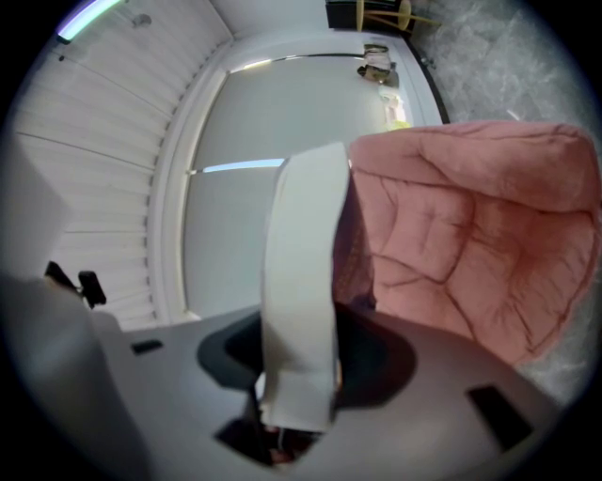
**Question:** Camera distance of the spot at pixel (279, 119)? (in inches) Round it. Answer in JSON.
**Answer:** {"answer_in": 41}

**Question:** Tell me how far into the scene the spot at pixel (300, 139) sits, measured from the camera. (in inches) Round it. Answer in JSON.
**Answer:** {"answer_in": 40}

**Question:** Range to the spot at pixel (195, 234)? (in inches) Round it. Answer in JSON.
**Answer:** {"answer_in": 50}

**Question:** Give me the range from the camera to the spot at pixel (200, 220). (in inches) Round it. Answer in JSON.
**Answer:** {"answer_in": 49}

